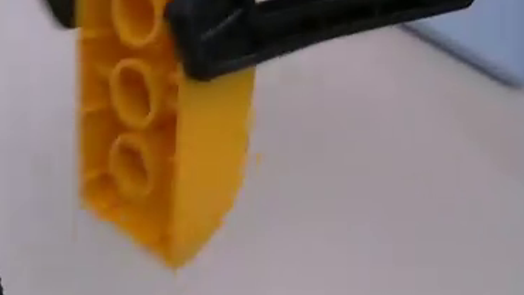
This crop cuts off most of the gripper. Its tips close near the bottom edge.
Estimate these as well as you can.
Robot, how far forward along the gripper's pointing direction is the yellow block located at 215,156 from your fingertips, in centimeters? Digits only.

1.1

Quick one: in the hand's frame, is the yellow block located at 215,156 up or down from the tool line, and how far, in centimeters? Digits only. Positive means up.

2.1

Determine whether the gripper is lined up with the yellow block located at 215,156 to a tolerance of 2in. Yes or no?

yes

